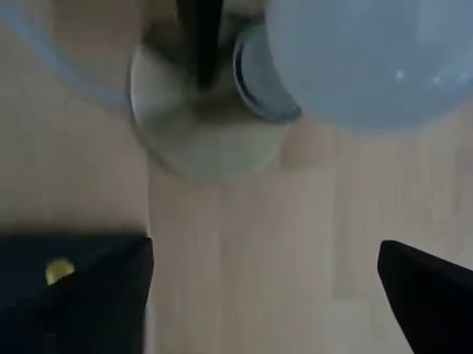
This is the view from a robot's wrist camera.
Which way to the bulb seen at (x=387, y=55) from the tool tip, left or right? My answer: right.
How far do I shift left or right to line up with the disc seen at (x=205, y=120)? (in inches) Approximately 1.0 inches left.
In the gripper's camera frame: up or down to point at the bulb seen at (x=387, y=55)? Up.
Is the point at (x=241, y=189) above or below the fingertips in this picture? In the picture, the point at (x=241, y=189) is above the fingertips.
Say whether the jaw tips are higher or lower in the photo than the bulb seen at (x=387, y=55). In the photo, the jaw tips appear lower than the bulb seen at (x=387, y=55).
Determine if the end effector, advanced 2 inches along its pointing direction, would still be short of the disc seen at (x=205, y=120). yes
